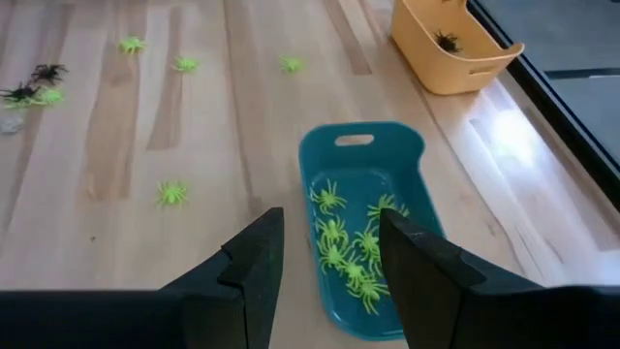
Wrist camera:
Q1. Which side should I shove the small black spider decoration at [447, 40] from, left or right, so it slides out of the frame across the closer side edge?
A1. Left.

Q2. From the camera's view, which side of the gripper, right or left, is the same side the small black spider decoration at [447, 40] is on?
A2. Right.

